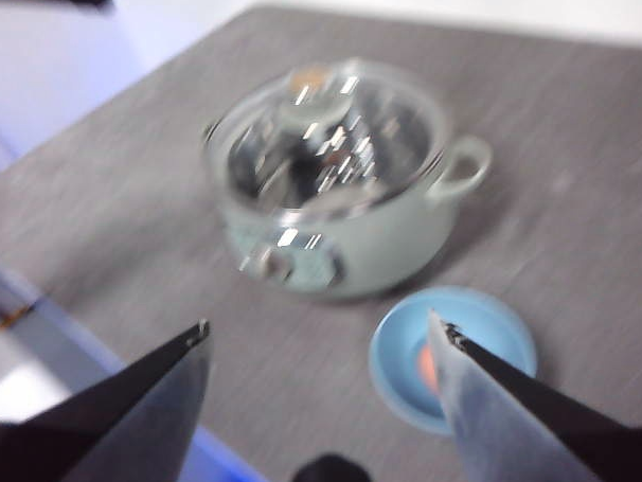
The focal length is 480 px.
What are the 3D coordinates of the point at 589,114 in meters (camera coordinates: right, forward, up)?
(0.331, 0.590, 0.156)

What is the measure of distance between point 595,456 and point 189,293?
50.4 centimetres

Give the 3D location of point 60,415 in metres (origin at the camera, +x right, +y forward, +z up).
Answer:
(-0.044, 0.081, -0.029)

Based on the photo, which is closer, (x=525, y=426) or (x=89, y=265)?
(x=525, y=426)

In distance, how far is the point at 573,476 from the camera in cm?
7.3

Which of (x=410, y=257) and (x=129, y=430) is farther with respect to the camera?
(x=410, y=257)

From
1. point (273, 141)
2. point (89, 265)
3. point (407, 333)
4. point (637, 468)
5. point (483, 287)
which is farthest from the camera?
point (89, 265)

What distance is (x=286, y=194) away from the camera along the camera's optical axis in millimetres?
546

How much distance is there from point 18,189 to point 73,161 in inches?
3.50

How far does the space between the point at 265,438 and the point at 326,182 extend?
0.946ft

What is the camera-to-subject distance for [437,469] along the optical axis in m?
0.369

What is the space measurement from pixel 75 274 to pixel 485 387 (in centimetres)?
59.2

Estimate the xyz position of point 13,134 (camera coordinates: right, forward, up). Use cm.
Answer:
(-82.9, 129.8, 28.9)

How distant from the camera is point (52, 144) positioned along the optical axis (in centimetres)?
80.3

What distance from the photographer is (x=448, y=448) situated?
0.377 metres

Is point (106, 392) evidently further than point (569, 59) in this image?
No

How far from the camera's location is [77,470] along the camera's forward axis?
0.070 m

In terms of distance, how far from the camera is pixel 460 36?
0.781 metres

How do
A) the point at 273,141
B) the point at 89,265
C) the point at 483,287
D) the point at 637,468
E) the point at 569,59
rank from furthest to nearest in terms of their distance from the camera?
the point at 569,59
the point at 89,265
the point at 273,141
the point at 483,287
the point at 637,468

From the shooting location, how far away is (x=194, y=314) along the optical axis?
0.515 m

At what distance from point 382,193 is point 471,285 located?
0.155m

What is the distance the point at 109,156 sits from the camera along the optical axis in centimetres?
74.8

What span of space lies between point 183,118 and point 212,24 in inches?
19.48
